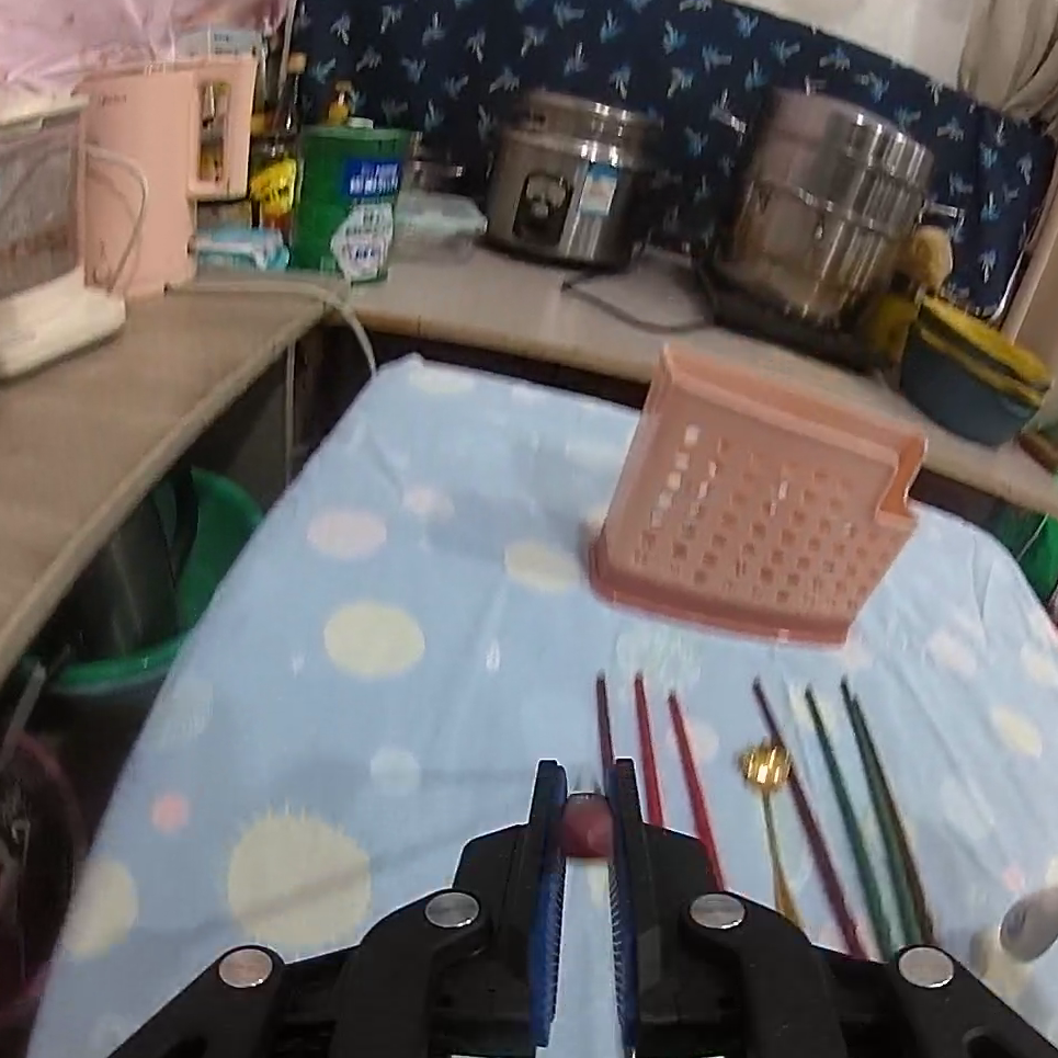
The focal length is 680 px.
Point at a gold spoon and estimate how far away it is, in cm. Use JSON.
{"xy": [762, 764], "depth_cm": 33.6}
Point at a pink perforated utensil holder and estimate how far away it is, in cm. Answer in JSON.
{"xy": [762, 512], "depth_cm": 36.8}
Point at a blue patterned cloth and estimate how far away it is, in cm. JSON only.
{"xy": [440, 42], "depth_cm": 85.5}
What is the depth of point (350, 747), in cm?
29.0
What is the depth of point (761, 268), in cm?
82.9
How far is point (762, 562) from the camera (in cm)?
38.9
